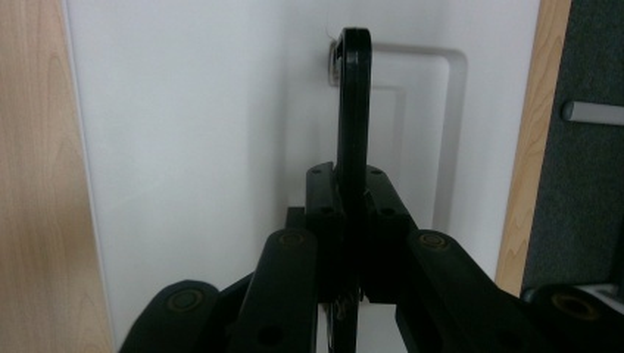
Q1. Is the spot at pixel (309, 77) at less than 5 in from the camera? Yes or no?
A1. no

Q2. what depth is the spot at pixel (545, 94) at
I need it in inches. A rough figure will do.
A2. 14

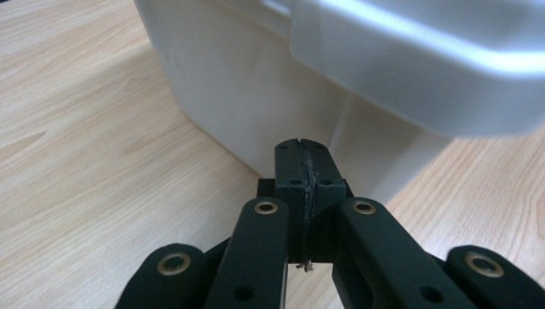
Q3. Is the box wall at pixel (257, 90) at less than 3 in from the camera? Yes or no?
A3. no

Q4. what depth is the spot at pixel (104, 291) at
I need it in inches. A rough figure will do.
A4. 6

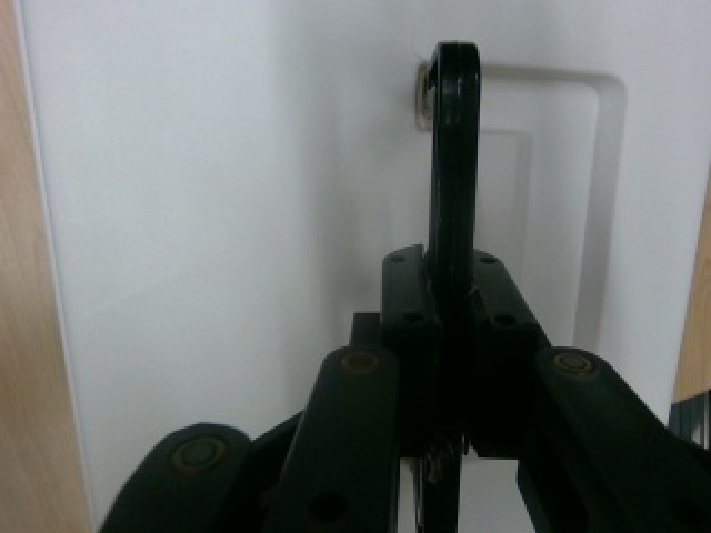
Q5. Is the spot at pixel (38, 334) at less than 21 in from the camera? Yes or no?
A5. yes

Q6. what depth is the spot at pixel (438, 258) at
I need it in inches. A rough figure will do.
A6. 4

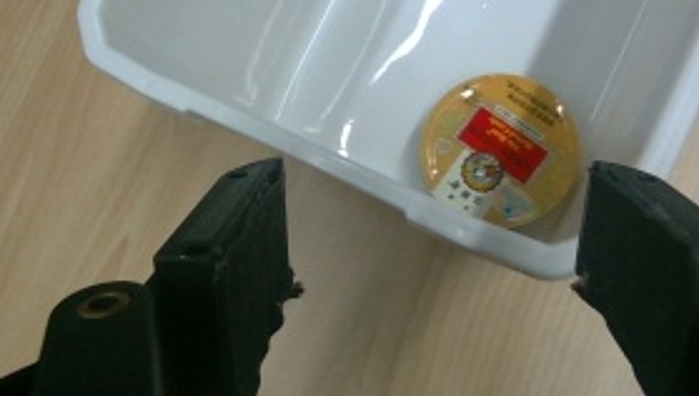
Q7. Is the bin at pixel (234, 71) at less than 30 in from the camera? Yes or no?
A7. yes

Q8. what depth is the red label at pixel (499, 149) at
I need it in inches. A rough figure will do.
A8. 9

